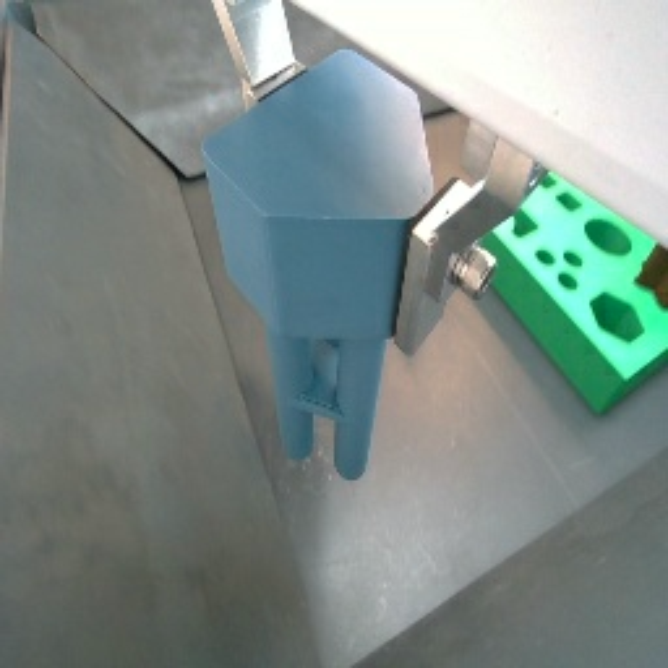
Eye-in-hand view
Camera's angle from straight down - 40 degrees
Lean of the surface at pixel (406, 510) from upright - 90 degrees
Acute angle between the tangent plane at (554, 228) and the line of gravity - 89 degrees
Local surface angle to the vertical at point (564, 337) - 0 degrees
